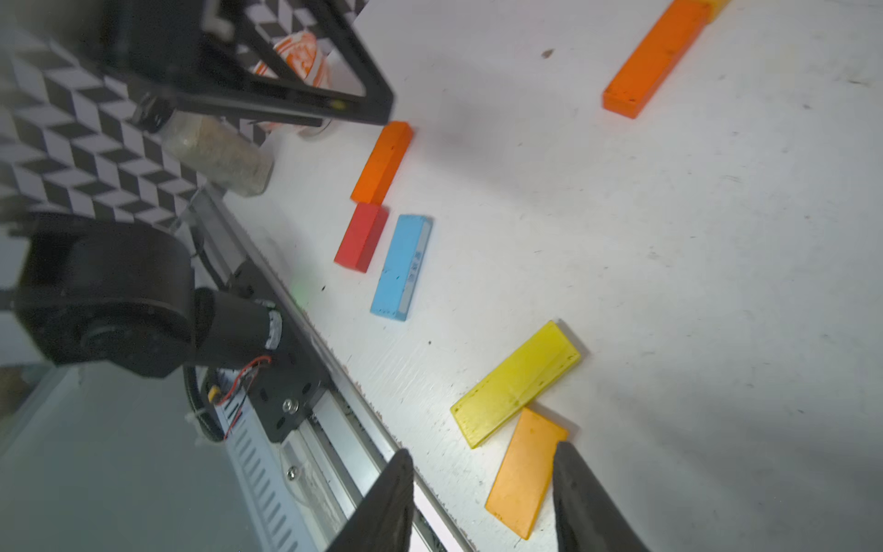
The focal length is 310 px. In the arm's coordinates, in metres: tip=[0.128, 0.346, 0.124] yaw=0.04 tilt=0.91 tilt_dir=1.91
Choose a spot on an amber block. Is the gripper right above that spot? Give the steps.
Amber block: at (526, 471)
Spot straight below the gripper: (527, 446)
Offset right in the picture ≈ -0.001 m
Offset up in the picture ≈ -0.012 m
Picture right, in the arm's axes = (cos(yaw), sin(yaw)) = (cos(0.04), sin(0.04)) = (0.999, 0.040)
Picture up, in the arm's axes = (-sin(yaw), cos(yaw)) = (-0.040, 0.999)
Move = offset right × picture right + offset up × picture up = -0.001 × (0.999, 0.040) + (-0.012) × (-0.040, 0.999) = (-0.001, -0.012) m
Target = tip + move = (0.128, 0.346) + (-0.001, -0.012) = (0.127, 0.334) m
Distance to move = √((-0.001)² + (-0.012)²) = 0.012 m
Lined up (within 0.02 m)? 0.012 < 0.02, so yes
